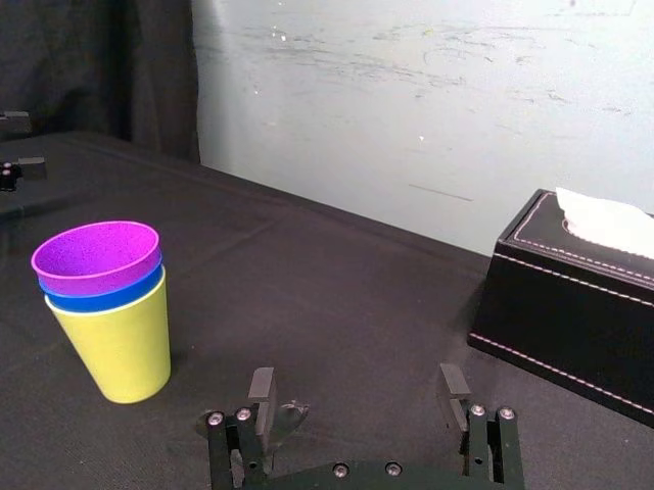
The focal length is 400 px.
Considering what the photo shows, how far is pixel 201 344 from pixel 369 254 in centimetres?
20.0

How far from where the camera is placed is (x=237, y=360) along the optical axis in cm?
29.4

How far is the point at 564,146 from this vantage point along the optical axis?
574 mm

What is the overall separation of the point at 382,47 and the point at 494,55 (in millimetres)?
186

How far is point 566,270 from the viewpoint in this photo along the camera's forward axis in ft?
0.819

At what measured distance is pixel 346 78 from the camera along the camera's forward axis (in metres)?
0.735

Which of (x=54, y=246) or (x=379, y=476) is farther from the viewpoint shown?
(x=54, y=246)

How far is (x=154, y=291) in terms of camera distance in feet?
0.750

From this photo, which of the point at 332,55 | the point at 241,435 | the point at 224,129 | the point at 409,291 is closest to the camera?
the point at 241,435

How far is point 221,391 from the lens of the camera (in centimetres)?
26.9

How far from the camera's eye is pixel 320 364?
0.294m

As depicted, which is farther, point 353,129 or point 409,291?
point 353,129

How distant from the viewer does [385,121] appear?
72.2 centimetres

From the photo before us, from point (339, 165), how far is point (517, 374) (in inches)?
23.74

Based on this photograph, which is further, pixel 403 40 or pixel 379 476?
pixel 403 40

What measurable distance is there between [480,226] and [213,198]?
0.446 meters

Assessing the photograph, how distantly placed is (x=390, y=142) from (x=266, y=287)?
46.0cm

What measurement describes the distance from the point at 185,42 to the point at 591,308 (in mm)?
823

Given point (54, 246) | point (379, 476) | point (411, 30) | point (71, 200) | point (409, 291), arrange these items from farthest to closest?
point (411, 30) → point (71, 200) → point (409, 291) → point (54, 246) → point (379, 476)

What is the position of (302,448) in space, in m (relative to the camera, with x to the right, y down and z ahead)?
(-0.017, 0.117, 0.237)

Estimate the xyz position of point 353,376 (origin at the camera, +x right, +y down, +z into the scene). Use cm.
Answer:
(1.6, 8.9, 28.7)

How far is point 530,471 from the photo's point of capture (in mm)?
230

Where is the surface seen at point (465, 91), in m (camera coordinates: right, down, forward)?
(0.210, -0.250, 0.624)
